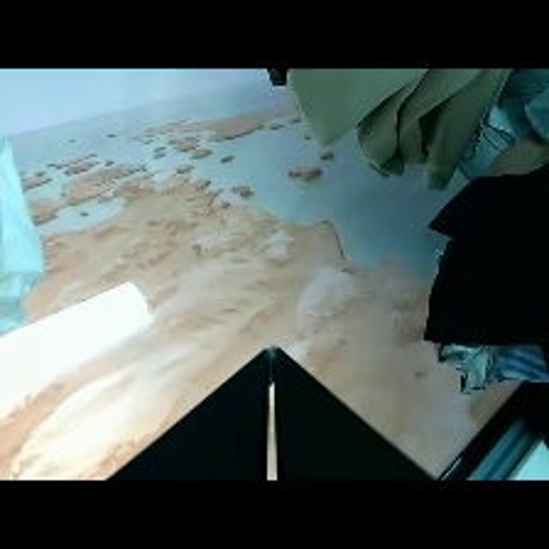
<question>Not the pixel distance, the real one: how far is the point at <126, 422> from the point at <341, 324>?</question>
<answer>The distance is about 34.5 cm.</answer>
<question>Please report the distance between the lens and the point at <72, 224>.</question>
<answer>Maybe 80.2 cm.</answer>
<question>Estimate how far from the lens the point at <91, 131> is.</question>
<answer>About 97.9 cm.</answer>
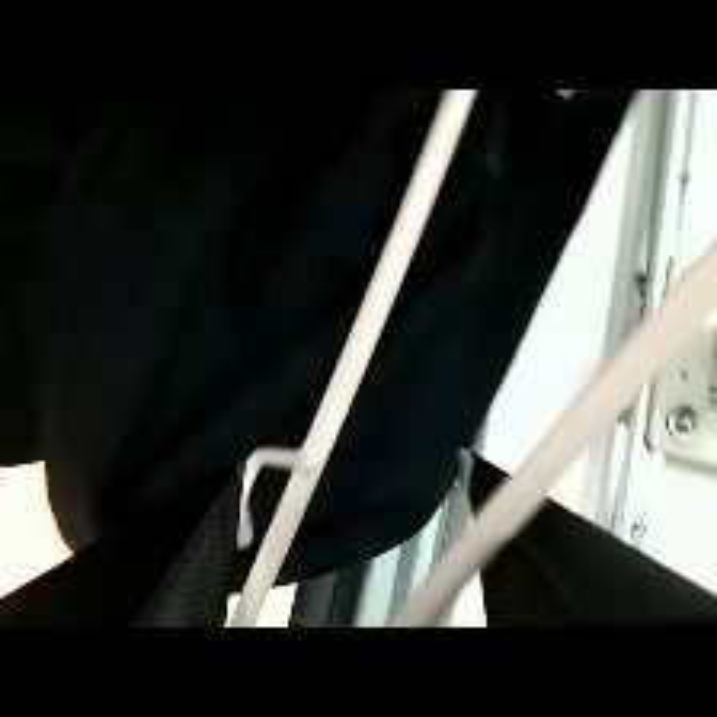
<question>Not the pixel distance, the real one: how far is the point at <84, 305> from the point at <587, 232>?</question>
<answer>The distance is about 25.7 cm.</answer>
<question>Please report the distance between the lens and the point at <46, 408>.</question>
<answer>Maybe 26.0 cm.</answer>
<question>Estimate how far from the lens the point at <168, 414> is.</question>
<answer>About 26.4 cm.</answer>
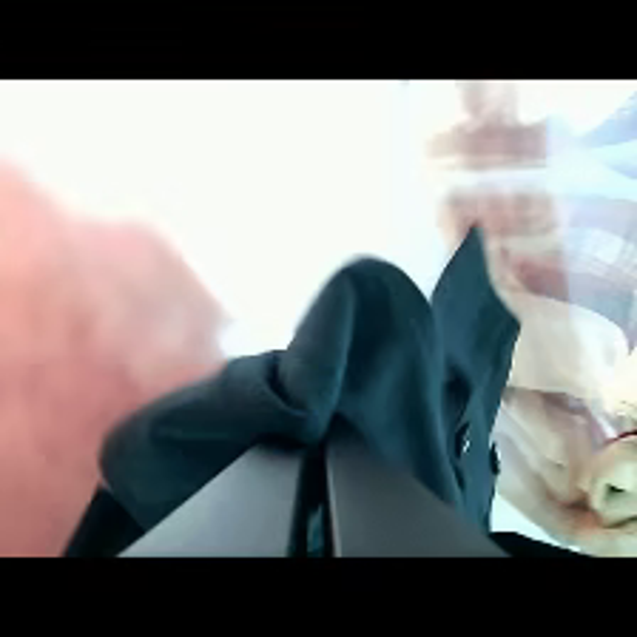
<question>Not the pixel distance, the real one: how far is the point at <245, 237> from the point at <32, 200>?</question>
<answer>The distance is about 9.5 cm.</answer>
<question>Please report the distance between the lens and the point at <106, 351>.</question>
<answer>Maybe 24.4 cm.</answer>
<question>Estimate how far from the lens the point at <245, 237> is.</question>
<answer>About 28.2 cm.</answer>
